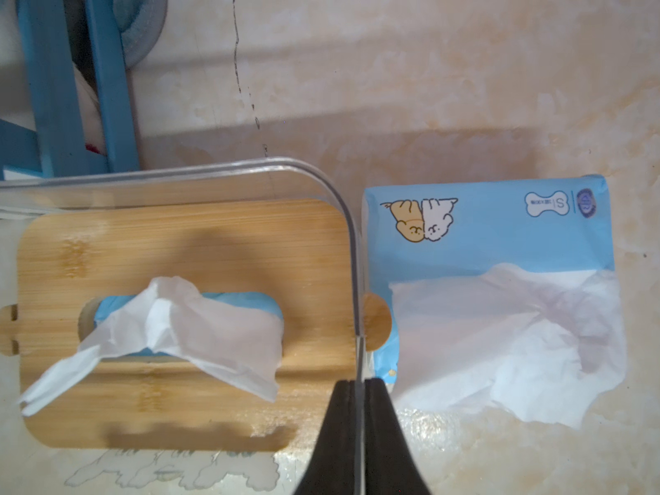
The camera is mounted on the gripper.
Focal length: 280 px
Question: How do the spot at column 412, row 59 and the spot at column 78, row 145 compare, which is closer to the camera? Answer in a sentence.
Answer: I'd say the spot at column 78, row 145.

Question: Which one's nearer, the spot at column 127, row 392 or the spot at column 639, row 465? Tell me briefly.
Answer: Looks like the spot at column 127, row 392.

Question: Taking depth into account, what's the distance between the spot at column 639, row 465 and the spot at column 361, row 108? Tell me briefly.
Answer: Somewhere around 0.33 metres.

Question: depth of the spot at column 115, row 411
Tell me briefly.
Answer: Looks like 0.15 metres.

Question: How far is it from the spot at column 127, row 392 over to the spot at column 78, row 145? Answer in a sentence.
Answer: I get 0.13 metres.

